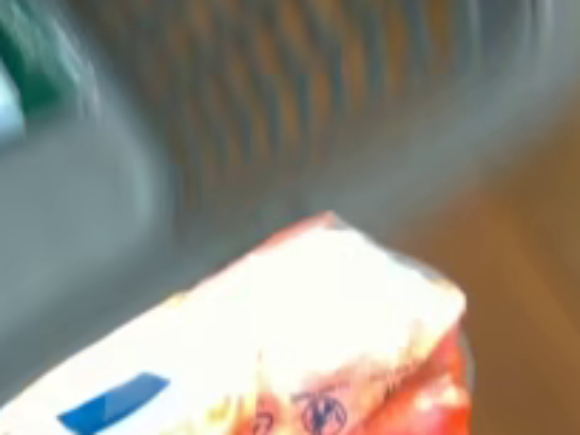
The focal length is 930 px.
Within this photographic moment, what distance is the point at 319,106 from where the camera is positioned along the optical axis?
1.270 ft

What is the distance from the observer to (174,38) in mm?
441

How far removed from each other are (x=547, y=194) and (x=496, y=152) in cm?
37.1

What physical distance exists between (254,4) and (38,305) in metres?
0.175

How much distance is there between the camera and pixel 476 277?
60.9 centimetres

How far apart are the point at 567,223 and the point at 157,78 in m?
0.299

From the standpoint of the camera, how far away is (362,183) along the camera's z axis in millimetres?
240

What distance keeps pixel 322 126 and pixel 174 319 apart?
0.294 metres

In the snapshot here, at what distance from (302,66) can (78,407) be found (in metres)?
0.311

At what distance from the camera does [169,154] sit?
48.1 cm

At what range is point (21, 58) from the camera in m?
0.462

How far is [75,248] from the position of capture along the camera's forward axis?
453 millimetres

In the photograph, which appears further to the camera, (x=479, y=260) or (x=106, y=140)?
(x=479, y=260)

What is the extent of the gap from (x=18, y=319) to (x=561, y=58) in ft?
0.886

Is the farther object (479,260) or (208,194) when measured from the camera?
(479,260)

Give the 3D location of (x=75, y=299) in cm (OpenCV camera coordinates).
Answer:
(-10.6, 4.0, 44.3)

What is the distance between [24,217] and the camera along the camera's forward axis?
0.447 meters

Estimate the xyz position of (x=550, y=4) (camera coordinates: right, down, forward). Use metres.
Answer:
(0.077, -0.064, 0.291)

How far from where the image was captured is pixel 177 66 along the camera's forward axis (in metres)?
0.448

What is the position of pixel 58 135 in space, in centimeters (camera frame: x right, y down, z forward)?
(-12.0, -4.3, 46.8)
